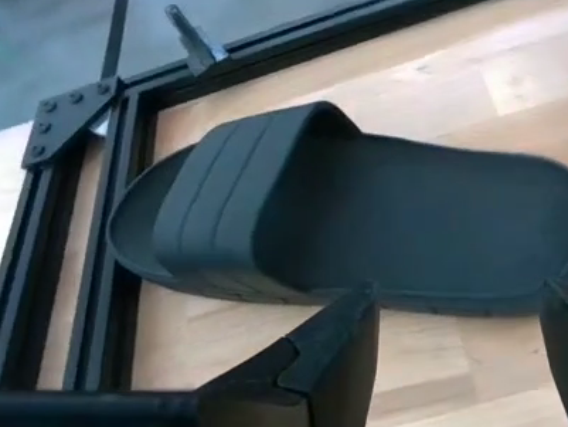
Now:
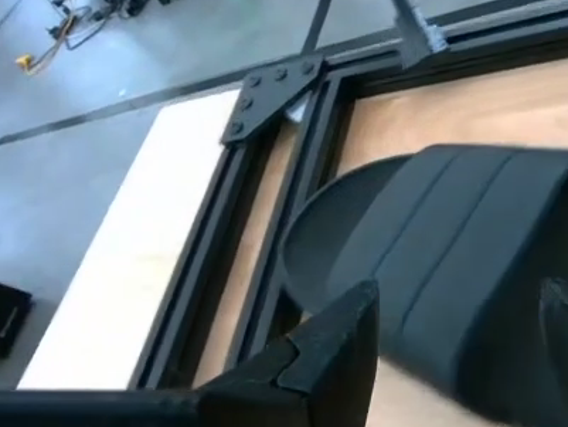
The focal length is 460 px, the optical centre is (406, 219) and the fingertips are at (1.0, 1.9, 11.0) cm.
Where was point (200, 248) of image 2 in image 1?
[19, 265]
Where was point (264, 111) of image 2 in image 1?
[65, 132]
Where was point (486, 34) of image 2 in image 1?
[259, 43]
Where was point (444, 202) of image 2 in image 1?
[230, 158]
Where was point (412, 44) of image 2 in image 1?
[198, 57]
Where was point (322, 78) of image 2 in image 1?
[120, 95]
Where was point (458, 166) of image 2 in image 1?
[236, 135]
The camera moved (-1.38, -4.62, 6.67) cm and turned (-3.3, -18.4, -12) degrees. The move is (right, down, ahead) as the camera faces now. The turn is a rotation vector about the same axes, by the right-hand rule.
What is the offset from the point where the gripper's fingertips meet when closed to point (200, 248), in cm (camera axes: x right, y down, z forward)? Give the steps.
Same point in image 1: (19, 265)
Lens distortion: small
Corrected for the turn = (19, 265) rotated by (3.3, 18.4, 12) degrees = (224, 179)
Parallax in y = 179 - 248 = -69 px
Pixels from centre = 179 - 219 = -40 px
Depth = (focal length · move down - pixels from centre · move ahead) / parallax = (460 · (-4.62) - (-40) · 6.67) / (-69) = (-2125.2 - (-266.8)) / (-69) = -1858.4 / (-69) = 26.9 cm
Right of the camera = (x - centre x) · depth / focal length = (200 - 406) · 26.9 / 460 = -12.0 cm
Down from the camera = (y - centre y) · depth / focal length = (248 - 219) · 26.9 / 460 = 1.7 cm
From the fingertips = (right, down, depth) - fingertips = (-12.0, 1.7, 26.9) - (1.0, 1.9, 11.0) = (-13.0, -0.2, 15.9) cm
If I closed now, would that point be between the fingertips? no
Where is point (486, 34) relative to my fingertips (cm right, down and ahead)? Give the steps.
Same point in image 1: (259, 43)
Lens distortion: small
Corrected for the turn = (259, 43) rotated by (3.3, 18.4, 12) degrees = (450, 8)
Parallax in x = 450 - 486 = -36 px
Pixels from centre = 450 - 406 = 44 px
Depth = (focal length · move right - pixels from centre · move ahead) / parallax = (460 · (-1.38) - 44 · 6.67) / (-36) = (-634.8 - 293.48) / (-36) = -928.28 / (-36) = 25.8 cm
Right of the camera = (x - centre x) · depth / focal length = (486 - 406) · 25.8 / 460 = 4.5 cm
Down from the camera = (y - centre y) · depth / focal length = (34 - 219) · 25.8 / 460 = -10.4 cm
From the fingertips = (right, down, depth) - fingertips = (4.5, -10.4, 25.8) - (1.0, 1.9, 11.0) = (3.5, -12.3, 14.8) cm
If I closed now, would that point be between the fingertips? no
